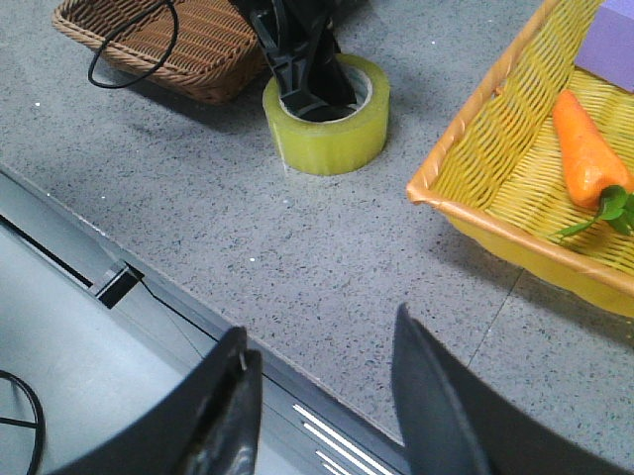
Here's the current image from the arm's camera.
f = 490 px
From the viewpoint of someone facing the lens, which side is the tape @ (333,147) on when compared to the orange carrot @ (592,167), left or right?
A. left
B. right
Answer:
B
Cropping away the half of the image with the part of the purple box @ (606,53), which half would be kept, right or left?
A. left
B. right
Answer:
A
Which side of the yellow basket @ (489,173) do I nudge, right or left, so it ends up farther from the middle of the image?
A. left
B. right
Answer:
A
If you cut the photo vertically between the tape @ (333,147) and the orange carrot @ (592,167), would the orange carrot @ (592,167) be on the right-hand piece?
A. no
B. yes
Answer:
B
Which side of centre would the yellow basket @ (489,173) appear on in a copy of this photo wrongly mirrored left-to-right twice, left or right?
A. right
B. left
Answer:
A
